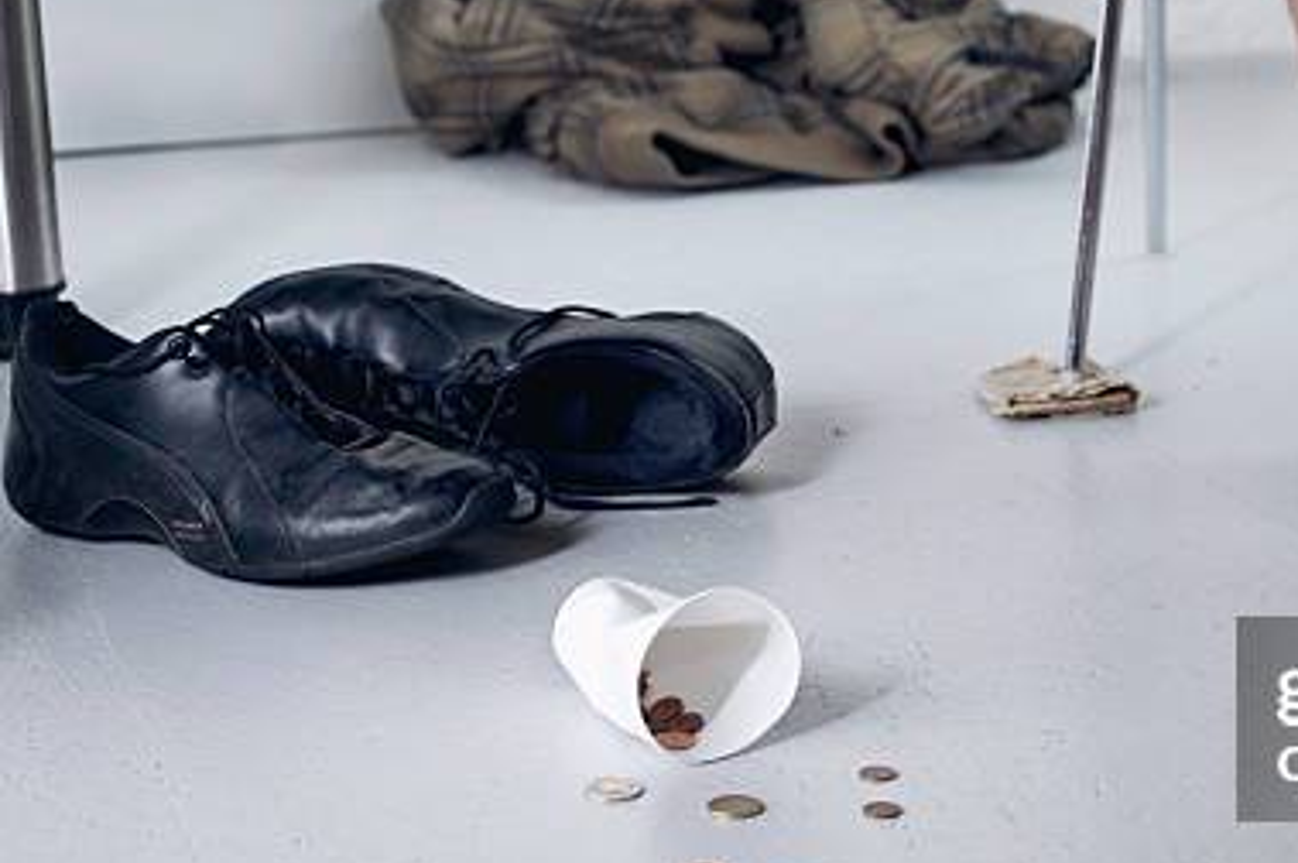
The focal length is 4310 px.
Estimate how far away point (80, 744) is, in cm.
178.8
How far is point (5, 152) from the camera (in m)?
2.47
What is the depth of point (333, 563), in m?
1.97
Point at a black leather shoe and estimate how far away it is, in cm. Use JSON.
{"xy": [532, 381], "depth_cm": 214.0}
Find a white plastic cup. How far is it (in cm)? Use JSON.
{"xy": [679, 659], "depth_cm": 183.9}
